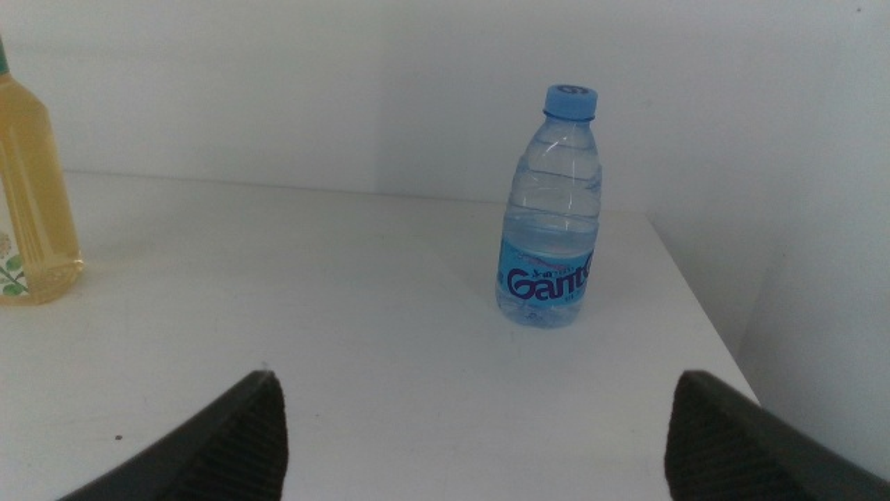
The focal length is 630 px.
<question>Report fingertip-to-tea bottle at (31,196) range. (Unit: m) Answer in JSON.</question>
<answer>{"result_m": 0.39}</answer>
